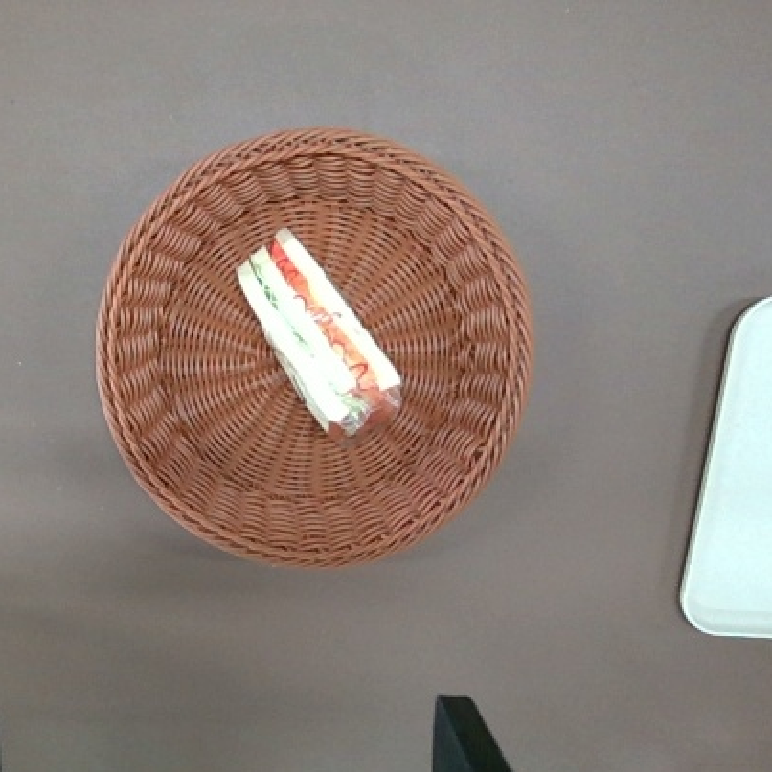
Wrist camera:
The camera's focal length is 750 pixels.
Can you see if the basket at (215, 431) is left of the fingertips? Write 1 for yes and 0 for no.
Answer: 1
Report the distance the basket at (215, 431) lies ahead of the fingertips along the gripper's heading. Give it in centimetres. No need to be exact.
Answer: 40
